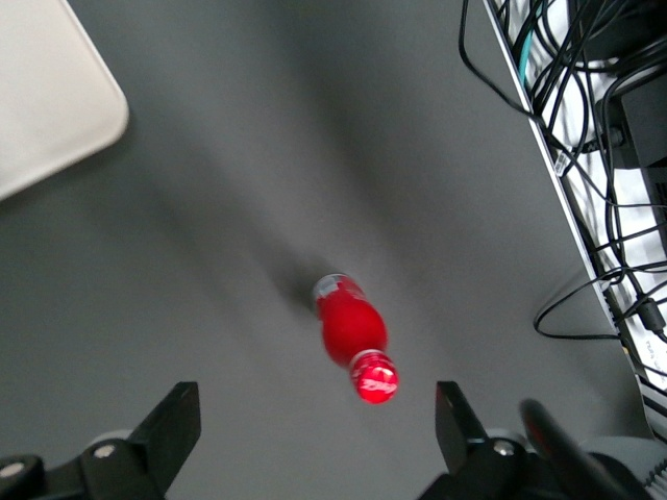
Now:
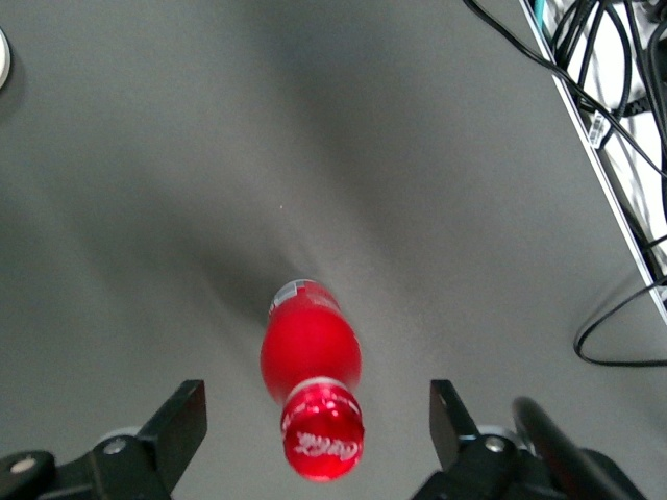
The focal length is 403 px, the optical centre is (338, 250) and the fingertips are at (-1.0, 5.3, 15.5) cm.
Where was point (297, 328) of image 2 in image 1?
[349, 317]
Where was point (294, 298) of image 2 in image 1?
[337, 292]
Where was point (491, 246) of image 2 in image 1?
[476, 250]
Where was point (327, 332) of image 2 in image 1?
[367, 319]
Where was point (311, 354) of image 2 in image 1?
[359, 334]
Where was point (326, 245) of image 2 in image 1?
[355, 249]
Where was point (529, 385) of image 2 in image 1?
[499, 352]
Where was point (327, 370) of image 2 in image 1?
[372, 344]
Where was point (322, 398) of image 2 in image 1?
[374, 361]
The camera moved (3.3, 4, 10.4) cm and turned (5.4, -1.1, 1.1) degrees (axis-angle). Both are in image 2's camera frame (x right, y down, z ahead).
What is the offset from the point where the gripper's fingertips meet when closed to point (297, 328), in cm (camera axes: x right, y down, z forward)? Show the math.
Match in image 1: (349, 317)
Lens distortion: small
With the camera's turn undone = (349, 317) rotated by (-5.4, 1.1, -1.1) degrees = (359, 357)
Shift in x = 359 - 297 = 62 px
Pixels from centre = 359 - 338 = 21 px
Depth = (focal length × move right - pixels from centre × move ahead) / shift = (403 × 3.3 - 21 × 10.4) / 62 = (1329.9 - 218.4) / 62 = 1111.5 / 62 = 17.9 cm
Right of the camera = (x - centre x) × depth / focal length = (297 - 338) × 17.9 / 403 = -1.8 cm
Down from the camera = (y - centre y) × depth / focal length = (328 - 250) × 17.9 / 403 = 3.5 cm
Offset = (right, down, depth) - fingertips = (-1.8, 3.5, 17.9) - (-1.0, 5.3, 15.5) = (-0.8, -1.8, 2.4) cm
Between the fingers? no
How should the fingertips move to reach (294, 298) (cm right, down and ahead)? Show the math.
Match in image 1: (337, 292)
Lens distortion: small
With the camera's turn undone = (337, 292) rotated by (-5.4, 1.1, -1.1) degrees = (346, 331)
Shift in x = 346 - 294 = 52 px
Pixels from centre = 346 - 338 = 8 px
Depth = (focal length × move right - pixels from centre × move ahead) / shift = (403 × 3.3 - 8 × 10.4) / 52 = (1329.9 - 83.2) / 52 = 1246.7 / 52 = 24.0 cm
Right of the camera = (x - centre x) × depth / focal length = (294 - 338) × 24.0 / 403 = -2.6 cm
Down from the camera = (y - centre y) × depth / focal length = (298 - 250) × 24.0 / 403 = 2.9 cm
Offset = (right, down, depth) - fingertips = (-2.6, 2.9, 24.0) - (-1.0, 5.3, 15.5) = (-1.6, -2.4, 8.5) cm
Between the fingers? no
